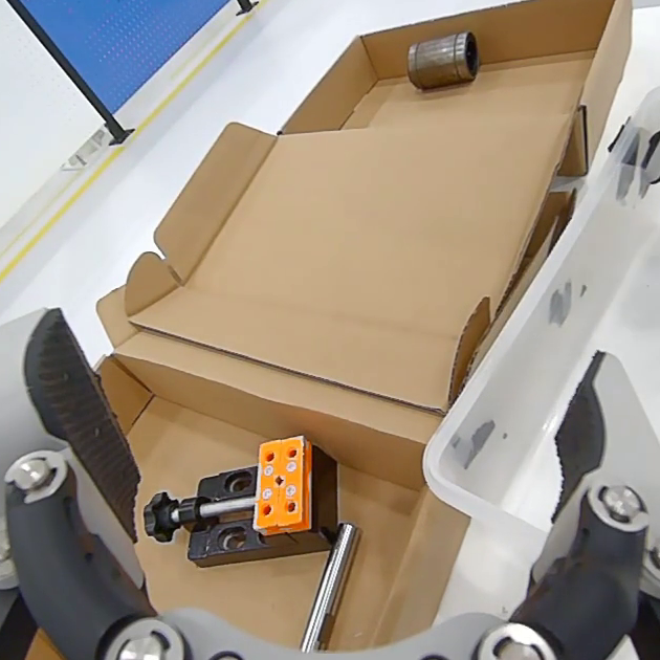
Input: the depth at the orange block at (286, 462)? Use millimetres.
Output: Looks like 313 millimetres.
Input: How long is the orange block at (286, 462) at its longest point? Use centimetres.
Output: Around 5.6 centimetres, longest side.
